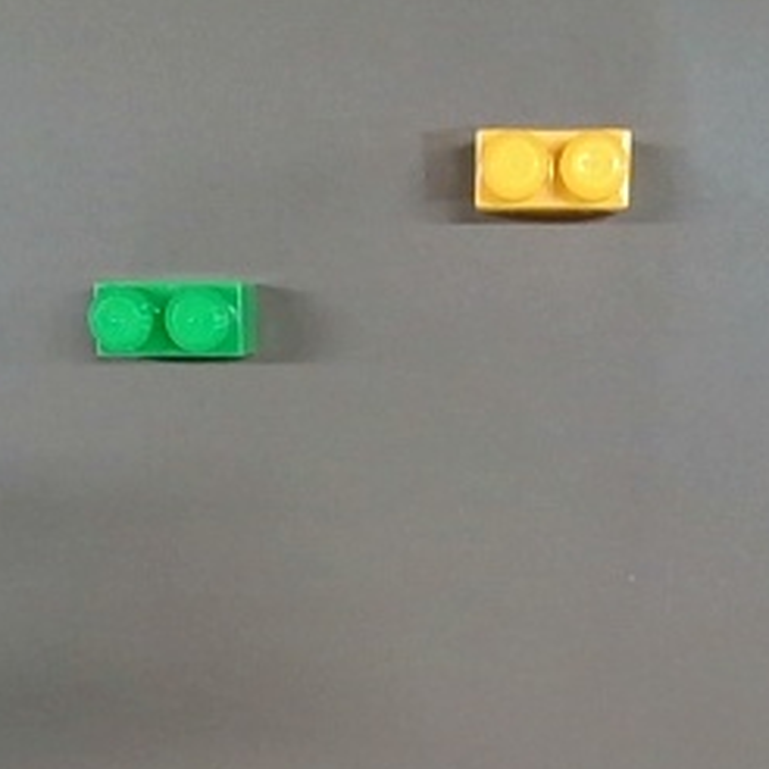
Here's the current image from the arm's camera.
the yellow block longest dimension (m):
0.06
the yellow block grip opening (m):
0.03
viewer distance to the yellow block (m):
0.49
